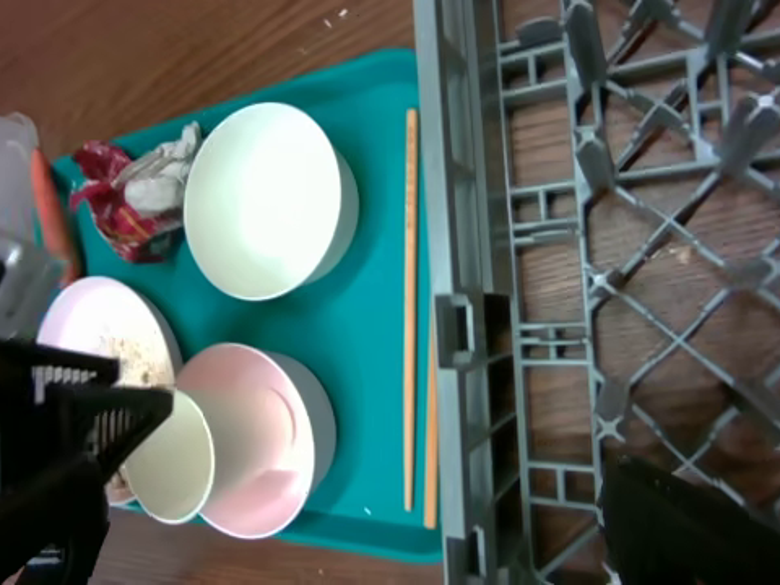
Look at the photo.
- Is the white bowl located at (270, 186) located at a straight-line distance of at most 10 cm from the gripper's fingertips? Answer yes or no.
- No.
- Does a leftward translation of the gripper move it away from the teal tray located at (332, 324)? Answer yes or no.
- No.
- is the teal tray located at (332, 324) down or up from the white bowl located at (270, 186) in the frame
- Down.
